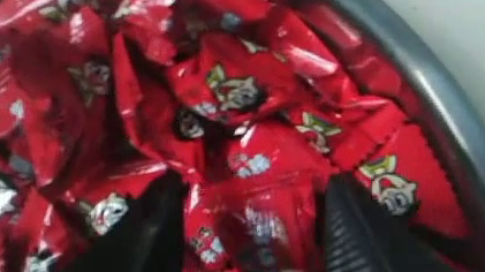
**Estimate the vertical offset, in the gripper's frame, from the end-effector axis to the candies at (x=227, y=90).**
Up: 2.0 cm.

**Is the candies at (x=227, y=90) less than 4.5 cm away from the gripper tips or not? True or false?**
True.

